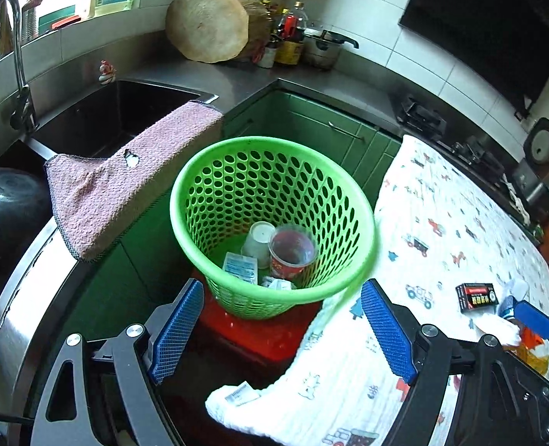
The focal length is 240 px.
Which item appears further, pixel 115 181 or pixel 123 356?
pixel 115 181

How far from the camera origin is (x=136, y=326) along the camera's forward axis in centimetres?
7.3

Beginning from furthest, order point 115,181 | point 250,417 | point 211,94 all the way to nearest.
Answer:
point 211,94, point 115,181, point 250,417

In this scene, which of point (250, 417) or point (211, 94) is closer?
point (250, 417)

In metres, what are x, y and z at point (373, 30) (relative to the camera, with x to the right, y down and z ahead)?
(0.476, -0.950, 0.808)

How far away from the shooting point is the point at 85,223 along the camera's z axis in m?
0.235

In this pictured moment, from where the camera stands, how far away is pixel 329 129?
2.550ft

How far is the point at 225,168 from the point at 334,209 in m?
0.192

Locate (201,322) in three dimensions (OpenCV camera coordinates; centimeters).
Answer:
(-14.1, 19.1, 41.7)

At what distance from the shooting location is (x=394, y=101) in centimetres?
90.8

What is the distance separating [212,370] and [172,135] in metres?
0.777

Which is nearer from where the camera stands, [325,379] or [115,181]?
[325,379]

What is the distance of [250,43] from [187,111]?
0.387m

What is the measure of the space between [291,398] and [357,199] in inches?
10.98

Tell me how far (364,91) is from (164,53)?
2.764 feet

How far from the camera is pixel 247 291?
0.703 ft

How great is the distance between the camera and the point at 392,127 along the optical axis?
2.282 ft

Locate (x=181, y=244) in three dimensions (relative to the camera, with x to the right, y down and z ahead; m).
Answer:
(-0.095, 0.023, 0.230)

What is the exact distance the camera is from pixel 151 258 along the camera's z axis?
39.7 cm

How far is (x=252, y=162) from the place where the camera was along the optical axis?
39.5 cm

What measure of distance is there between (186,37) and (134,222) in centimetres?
74.7

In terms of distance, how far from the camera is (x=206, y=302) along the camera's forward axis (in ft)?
1.428

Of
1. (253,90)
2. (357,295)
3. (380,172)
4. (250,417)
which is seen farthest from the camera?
(380,172)
